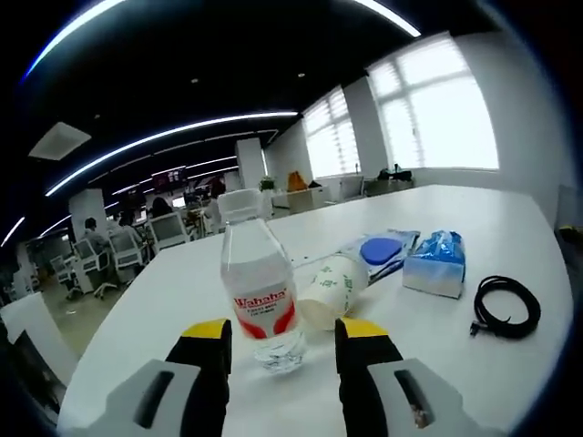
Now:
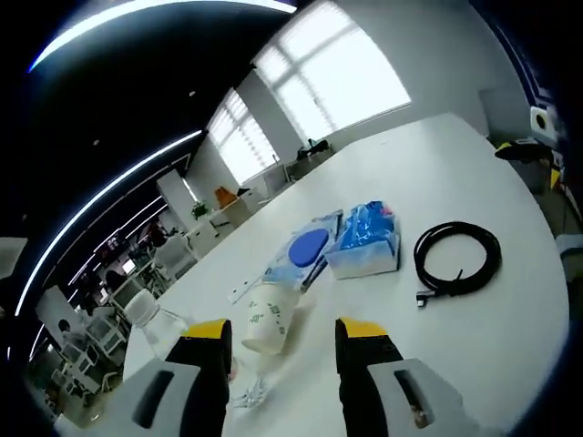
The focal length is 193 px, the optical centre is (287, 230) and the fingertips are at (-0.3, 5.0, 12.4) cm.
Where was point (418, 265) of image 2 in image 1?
[477, 300]
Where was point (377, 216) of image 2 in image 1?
[457, 244]
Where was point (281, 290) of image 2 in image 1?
[357, 269]
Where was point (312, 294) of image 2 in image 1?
[377, 289]
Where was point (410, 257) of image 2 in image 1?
[471, 292]
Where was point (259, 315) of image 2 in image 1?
[332, 281]
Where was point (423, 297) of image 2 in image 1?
[476, 326]
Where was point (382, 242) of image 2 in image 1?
[459, 265]
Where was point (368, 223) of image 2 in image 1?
[451, 245]
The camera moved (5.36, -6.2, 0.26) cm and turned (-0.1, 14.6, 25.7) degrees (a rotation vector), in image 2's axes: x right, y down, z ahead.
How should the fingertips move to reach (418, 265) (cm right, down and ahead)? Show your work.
Same point in image 1: (477, 300)
Lens distortion: too large to triangulate
Depth: about 20.3 cm
Right of the camera: about 16.8 cm
Down from the camera: about 4.4 cm
From the fingertips = (right, down, depth) - fingertips = (16.8, 4.4, 20.3) - (-0.3, 5.0, 12.4) = (17.1, -0.6, 7.9) cm
If I closed now, would that point be between the fingertips? no
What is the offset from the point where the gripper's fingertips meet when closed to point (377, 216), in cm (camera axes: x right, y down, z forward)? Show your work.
Same point in image 1: (457, 244)
Lens distortion: too large to triangulate
Depth: about 28.2 cm
Right of the camera: about 14.3 cm
Down from the camera: about -2.3 cm
From the fingertips = (right, down, depth) - fingertips = (14.3, -2.3, 28.2) - (-0.3, 5.0, 12.4) = (14.6, -7.3, 15.8) cm
If I closed now, would that point be between the fingertips? no
